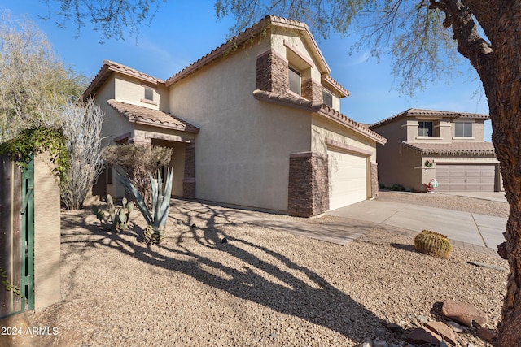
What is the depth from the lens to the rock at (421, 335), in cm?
225.6
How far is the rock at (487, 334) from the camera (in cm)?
237.1
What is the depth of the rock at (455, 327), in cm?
253.1
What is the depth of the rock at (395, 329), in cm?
247.7
